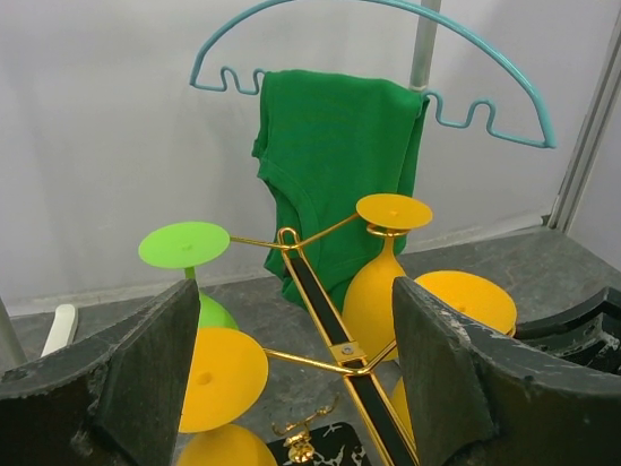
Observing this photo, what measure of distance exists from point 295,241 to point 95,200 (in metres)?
0.412

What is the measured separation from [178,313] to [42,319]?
712mm

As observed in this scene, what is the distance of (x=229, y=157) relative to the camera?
2.252ft

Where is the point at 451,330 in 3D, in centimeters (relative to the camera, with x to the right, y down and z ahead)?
(3.1, 2.2, 9.8)

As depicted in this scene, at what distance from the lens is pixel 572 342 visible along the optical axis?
10.33 inches

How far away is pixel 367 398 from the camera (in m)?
0.253

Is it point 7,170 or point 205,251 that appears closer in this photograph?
point 205,251

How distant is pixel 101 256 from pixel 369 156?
0.490m

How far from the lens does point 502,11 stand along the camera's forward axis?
695 millimetres

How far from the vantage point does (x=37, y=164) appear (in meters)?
0.612

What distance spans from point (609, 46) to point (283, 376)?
808 mm

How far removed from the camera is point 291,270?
0.365m

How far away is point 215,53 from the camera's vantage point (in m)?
0.601

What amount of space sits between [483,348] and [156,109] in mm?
619

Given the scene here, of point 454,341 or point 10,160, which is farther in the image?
point 10,160

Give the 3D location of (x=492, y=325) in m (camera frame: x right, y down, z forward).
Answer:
(0.125, 0.063, 0.304)

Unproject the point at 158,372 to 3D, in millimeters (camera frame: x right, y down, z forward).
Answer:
(-36, 33, 105)

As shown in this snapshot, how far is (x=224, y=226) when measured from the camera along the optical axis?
747 mm

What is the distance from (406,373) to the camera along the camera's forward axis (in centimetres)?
12.9

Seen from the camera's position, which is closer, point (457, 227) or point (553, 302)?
point (553, 302)

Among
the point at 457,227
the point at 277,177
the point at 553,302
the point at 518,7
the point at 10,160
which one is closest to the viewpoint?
the point at 277,177

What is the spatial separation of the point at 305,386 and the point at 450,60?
55.1 cm

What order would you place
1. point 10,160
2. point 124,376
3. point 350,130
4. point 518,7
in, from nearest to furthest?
point 124,376
point 350,130
point 10,160
point 518,7
